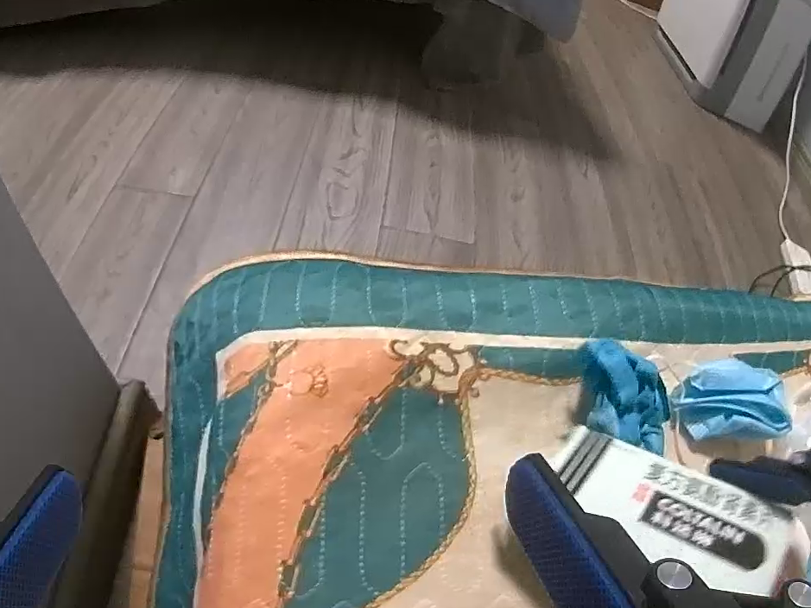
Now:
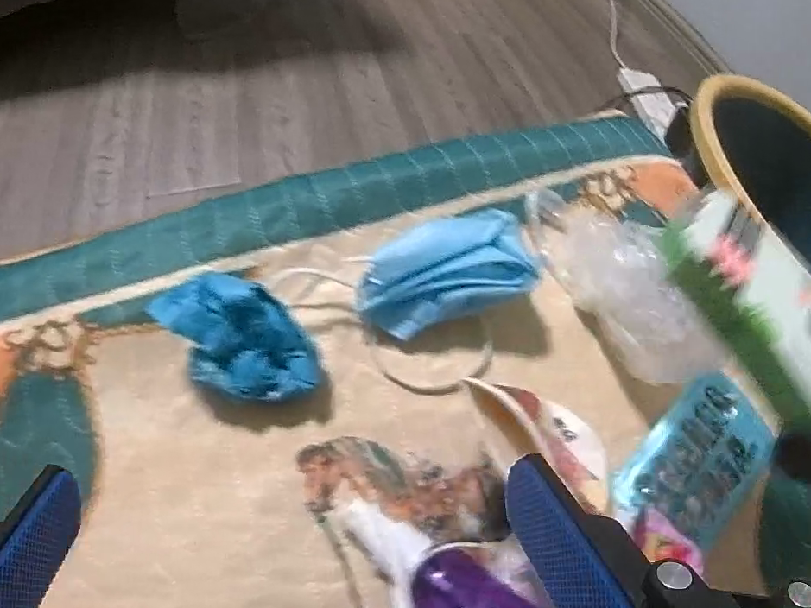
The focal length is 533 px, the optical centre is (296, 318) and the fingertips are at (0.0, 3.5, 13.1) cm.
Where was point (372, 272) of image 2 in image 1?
[697, 379]
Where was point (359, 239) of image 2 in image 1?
[678, 353]
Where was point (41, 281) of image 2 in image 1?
[429, 300]
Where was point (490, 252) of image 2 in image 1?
[765, 397]
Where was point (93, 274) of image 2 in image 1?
[483, 312]
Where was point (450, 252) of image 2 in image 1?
[744, 387]
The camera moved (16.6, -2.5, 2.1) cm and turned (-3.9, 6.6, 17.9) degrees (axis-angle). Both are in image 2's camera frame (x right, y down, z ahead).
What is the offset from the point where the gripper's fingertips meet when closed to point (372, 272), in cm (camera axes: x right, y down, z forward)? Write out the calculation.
Same point in image 1: (697, 379)
Lens distortion: too large to triangulate
Depth ≈ 24.0 cm
Right of the camera = (x - centre x) * depth / focal length = (372 - 296) * 24.0 / 533 = 3.4 cm
Down from the camera = (y - centre y) * depth / focal length = (272 - 318) * 24.0 / 533 = -2.1 cm
Offset = (right, down, depth) - fingertips = (3.4, -2.1, 24.0) - (0.0, 3.5, 13.1) = (3.4, -5.6, 10.9) cm
Would closing now pinch that exact spot? no
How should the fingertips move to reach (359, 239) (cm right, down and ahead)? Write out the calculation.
Same point in image 1: (678, 353)
Lens distortion: too large to triangulate
Depth ≈ 27.0 cm
Right of the camera = (x - centre x) * depth / focal length = (359 - 296) * 27.0 / 533 = 3.2 cm
Down from the camera = (y - centre y) * depth / focal length = (239 - 318) * 27.0 / 533 = -4.0 cm
Offset = (right, down, depth) - fingertips = (3.2, -4.0, 27.0) - (0.0, 3.5, 13.1) = (3.2, -7.5, 13.9) cm
Would closing now pinch that exact spot? no
